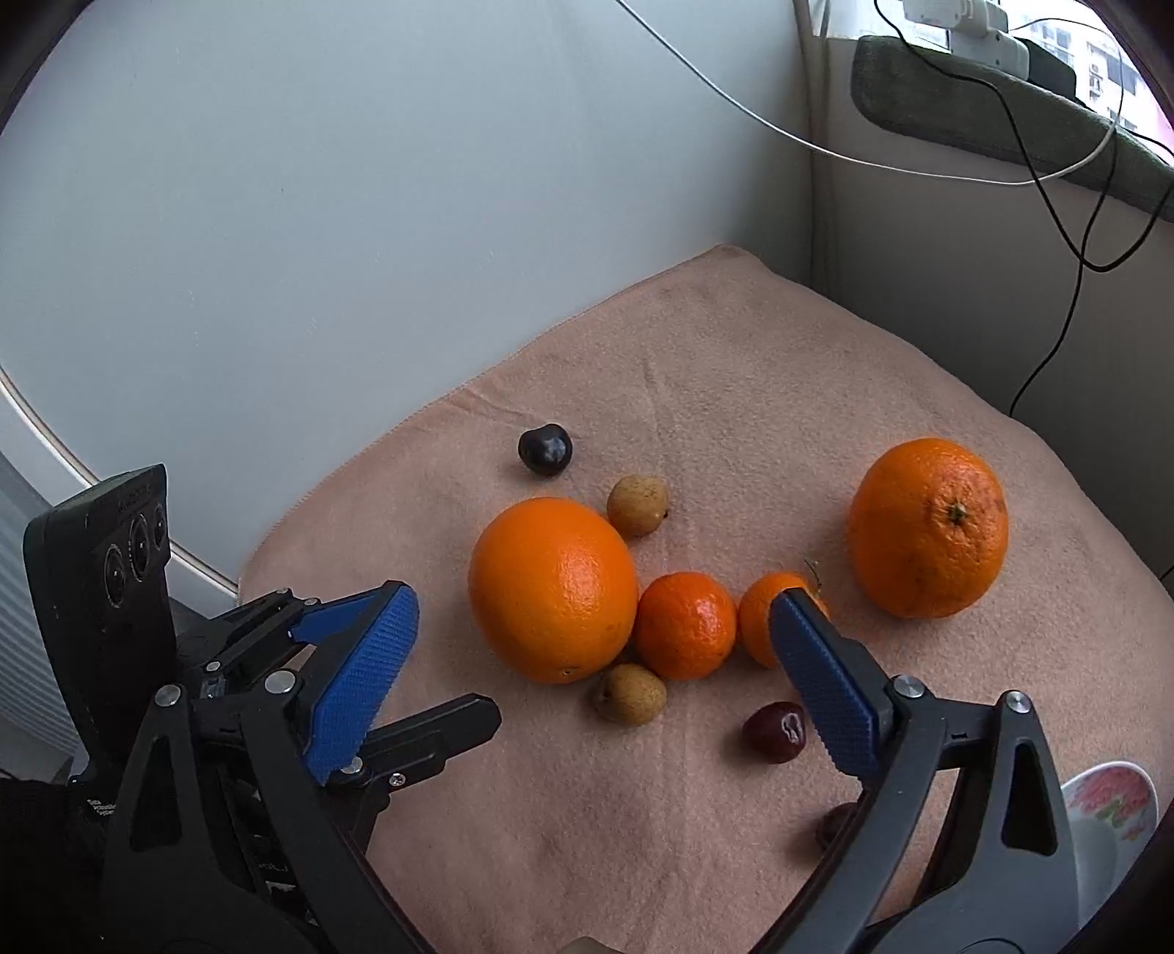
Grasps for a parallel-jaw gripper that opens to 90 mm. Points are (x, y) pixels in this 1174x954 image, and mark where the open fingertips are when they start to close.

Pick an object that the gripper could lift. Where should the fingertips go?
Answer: [[495, 476], [601, 429]]

